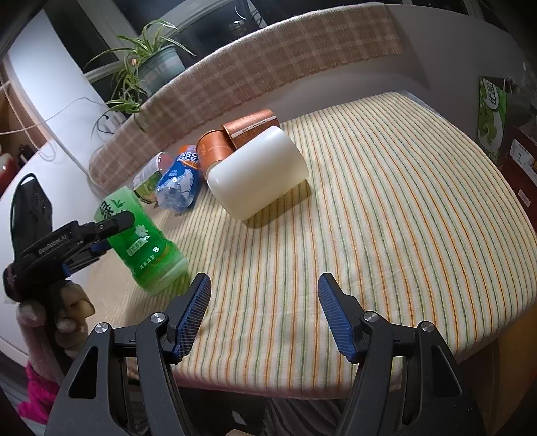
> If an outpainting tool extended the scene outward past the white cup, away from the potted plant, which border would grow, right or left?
right
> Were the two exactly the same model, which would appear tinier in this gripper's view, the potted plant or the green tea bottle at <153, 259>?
the potted plant
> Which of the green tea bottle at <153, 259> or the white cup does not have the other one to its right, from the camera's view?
the white cup
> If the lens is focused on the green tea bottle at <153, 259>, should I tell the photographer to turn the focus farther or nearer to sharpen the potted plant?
farther
